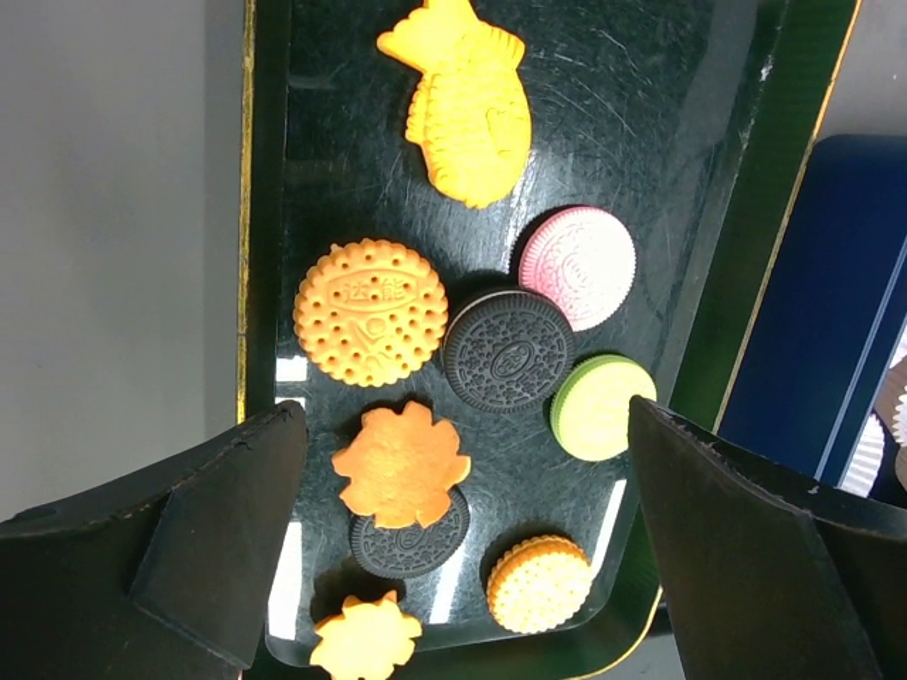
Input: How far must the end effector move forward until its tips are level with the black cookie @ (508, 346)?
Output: 3.7 centimeters.
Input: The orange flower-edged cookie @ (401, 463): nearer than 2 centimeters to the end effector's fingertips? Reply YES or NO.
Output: NO.
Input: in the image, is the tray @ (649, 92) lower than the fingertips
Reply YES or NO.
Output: NO.
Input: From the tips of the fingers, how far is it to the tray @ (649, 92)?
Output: 12.6 centimeters.
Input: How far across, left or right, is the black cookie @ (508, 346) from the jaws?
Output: 1.5 centimeters right.
